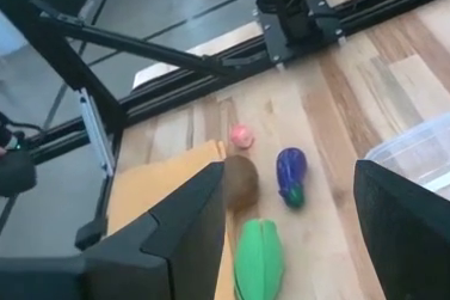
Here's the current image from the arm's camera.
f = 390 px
The TCP must translate sideways to align with the pink ball, by 3 centimeters to the left.
Counting only the direction the gripper points, the pink ball is ahead of the jaw tips by 39 centimeters.
